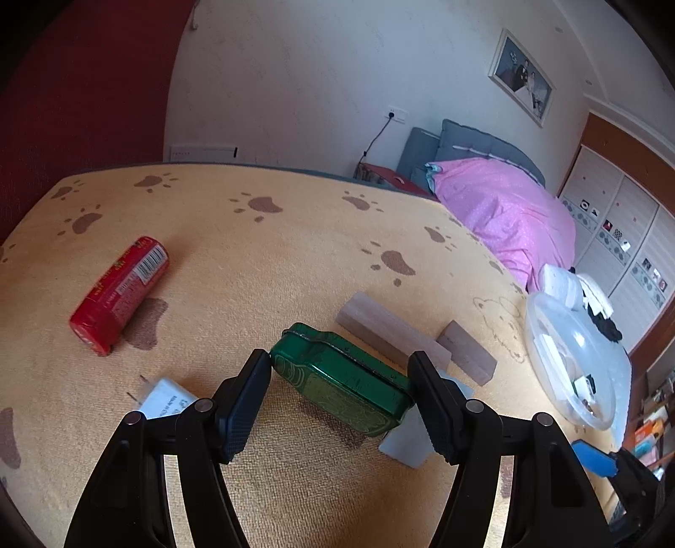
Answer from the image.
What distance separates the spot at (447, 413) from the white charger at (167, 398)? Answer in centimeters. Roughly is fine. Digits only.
12
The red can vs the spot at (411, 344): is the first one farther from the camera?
no
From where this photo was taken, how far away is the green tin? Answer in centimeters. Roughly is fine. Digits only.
10
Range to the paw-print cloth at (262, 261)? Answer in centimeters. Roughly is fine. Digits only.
22
